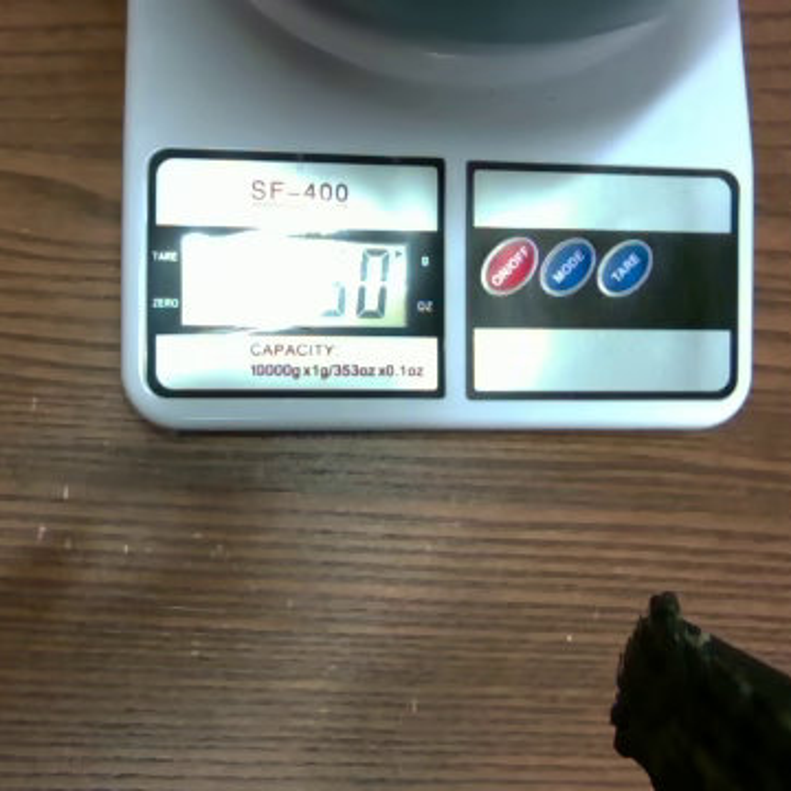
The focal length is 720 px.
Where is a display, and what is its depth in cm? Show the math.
Pixel: (264, 282)
Edge pixels: (183, 280), (407, 280)
Apparent size = 407 − 183 = 224 px
Physical size ≈ 5.1 cm
Depth = focal length × physical size ÷ apparent size = 720 × 5.1 ÷ 224 = 16.4 cm
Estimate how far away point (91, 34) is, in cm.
18.5
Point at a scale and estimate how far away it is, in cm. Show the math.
Pixel: (440, 229)
Edge pixels: (126, 215), (752, 215)
Apparent size = 752 − 126 = 626 px
Physical size ≈ 15.0 cm
Depth = focal length × physical size ÷ apparent size = 720 × 15.0 ÷ 626 = 17.3 cm
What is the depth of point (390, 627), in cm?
17.3
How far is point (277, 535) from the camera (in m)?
0.173
